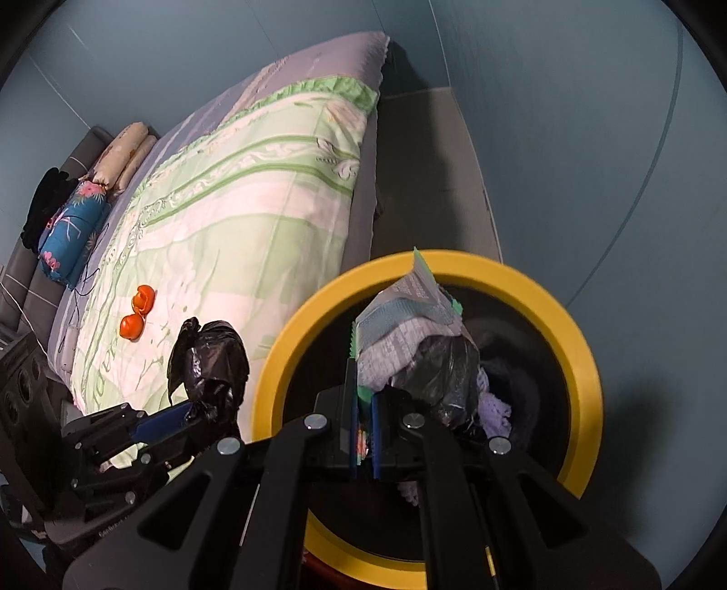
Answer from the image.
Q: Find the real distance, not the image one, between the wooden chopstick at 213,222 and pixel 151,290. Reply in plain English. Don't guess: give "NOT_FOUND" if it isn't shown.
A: NOT_FOUND
